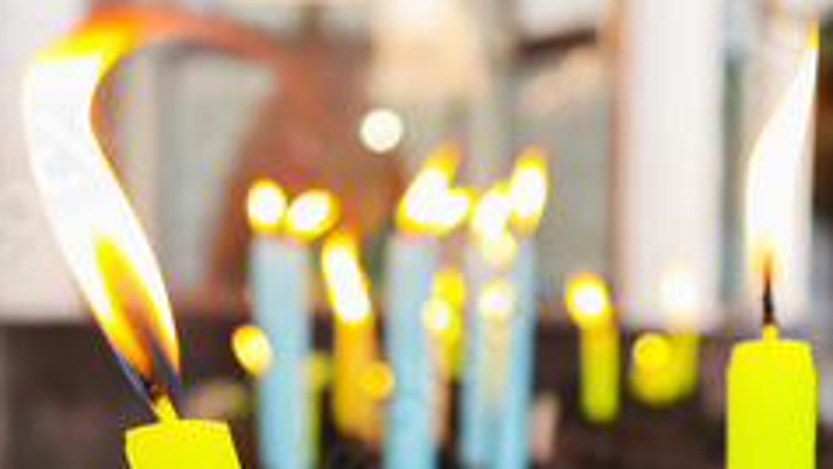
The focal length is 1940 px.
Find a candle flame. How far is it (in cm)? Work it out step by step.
Location: (103, 201)
Endpoints: (68, 36), (159, 414)
Apparent size = sqrt((159 - 68)^2 + (414 - 36)^2) = 389 px
Real size: about 8.0 cm
Depth = focal length * real size / apparent size = 1940 * 8.0 / 389 = 39.9 cm
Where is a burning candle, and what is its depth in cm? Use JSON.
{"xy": [414, 334], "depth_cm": 92.3}
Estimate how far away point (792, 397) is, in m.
0.38
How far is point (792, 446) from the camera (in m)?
0.38
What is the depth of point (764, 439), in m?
0.38
